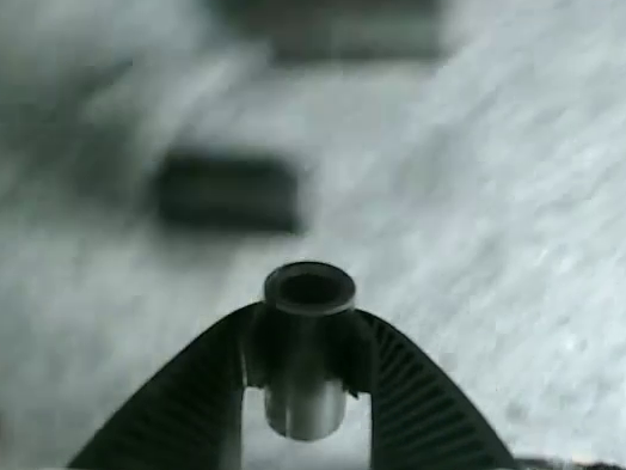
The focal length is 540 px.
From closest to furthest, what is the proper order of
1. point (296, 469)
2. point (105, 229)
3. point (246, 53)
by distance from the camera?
point (246, 53)
point (105, 229)
point (296, 469)

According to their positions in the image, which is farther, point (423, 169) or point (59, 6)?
point (423, 169)

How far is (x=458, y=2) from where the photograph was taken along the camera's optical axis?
9.9 cm

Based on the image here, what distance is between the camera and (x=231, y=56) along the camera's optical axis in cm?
10.6

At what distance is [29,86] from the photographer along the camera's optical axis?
0.364ft

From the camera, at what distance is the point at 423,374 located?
102 mm

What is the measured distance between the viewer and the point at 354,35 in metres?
0.10

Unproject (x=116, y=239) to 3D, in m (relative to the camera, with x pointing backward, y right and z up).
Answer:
(-0.141, -0.050, -0.001)

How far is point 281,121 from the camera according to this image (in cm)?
11.7

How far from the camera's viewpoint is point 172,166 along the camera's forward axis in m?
0.12

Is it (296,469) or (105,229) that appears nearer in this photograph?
(105,229)

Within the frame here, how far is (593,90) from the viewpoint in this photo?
111 mm

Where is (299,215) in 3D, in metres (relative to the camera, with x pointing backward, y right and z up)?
(-0.132, -0.003, 0.005)

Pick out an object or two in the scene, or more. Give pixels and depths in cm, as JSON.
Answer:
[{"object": "upright sleeve", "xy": [305, 391], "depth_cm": 11.4}]

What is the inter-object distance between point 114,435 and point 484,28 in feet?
0.32

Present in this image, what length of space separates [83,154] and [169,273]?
0.135ft

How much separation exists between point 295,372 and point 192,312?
0.194ft
